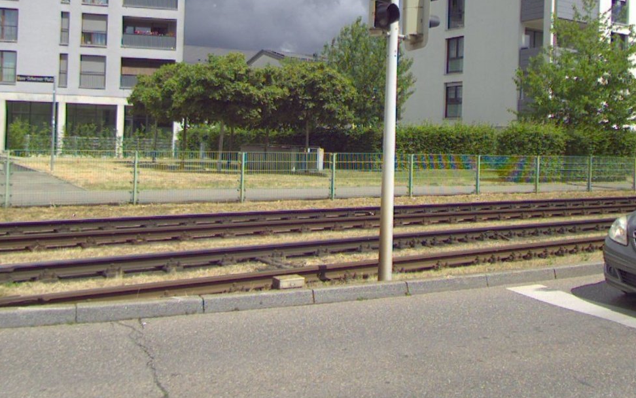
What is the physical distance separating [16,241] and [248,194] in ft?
22.4

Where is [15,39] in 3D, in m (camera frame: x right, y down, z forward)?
(-20.55, -10.32, 41.69)

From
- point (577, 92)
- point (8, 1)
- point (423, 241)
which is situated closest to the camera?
point (423, 241)

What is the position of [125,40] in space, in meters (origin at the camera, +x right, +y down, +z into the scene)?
(-13.48, -10.57, 43.53)

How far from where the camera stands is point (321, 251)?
30.4 ft

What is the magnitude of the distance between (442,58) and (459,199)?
26.1 metres

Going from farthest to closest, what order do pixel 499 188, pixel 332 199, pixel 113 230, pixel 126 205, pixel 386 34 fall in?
1. pixel 499 188
2. pixel 332 199
3. pixel 126 205
4. pixel 113 230
5. pixel 386 34

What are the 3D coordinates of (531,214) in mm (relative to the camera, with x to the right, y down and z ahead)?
(4752, 307, 14903)

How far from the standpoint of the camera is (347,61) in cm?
2922

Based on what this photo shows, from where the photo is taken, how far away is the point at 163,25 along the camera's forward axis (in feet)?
151

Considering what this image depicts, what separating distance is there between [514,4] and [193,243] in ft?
104

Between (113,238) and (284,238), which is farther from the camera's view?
(284,238)

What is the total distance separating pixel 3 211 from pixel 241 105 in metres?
11.1

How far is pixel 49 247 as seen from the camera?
29.2 ft

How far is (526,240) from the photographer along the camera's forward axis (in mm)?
11234

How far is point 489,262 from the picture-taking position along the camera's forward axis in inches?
334

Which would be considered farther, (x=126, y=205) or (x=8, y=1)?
(x=8, y=1)

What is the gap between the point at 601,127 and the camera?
1047 inches

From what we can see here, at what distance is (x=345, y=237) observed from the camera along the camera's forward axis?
9607mm

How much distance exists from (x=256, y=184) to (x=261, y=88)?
17.7ft

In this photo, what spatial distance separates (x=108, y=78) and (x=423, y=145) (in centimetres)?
2407

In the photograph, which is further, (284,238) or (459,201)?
(459,201)

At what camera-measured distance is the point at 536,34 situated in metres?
40.3
